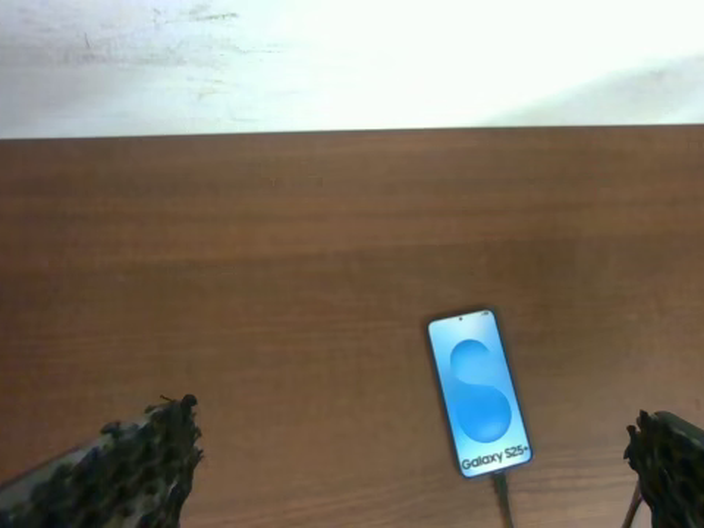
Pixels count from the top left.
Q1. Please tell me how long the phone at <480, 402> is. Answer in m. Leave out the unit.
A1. 0.156

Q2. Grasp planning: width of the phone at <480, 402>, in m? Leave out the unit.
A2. 0.073

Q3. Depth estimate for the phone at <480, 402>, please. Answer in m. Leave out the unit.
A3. 0.482

